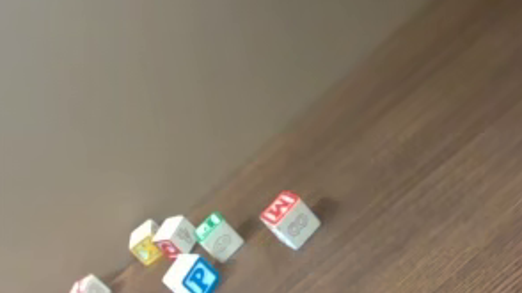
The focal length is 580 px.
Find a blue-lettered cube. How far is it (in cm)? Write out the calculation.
Location: (192, 274)
Endpoints: (172, 264), (211, 291)
Span in the image = sqrt((211 - 172)^2 + (291 - 264)^2) = 47 px
Actual span: about 4.1 cm
Distance from the camera = focal length * actual span / span in the image = 580 * 4.1 / 47 = 50.6 cm
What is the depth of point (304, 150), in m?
0.583
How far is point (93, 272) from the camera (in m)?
0.637
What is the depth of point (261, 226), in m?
0.521
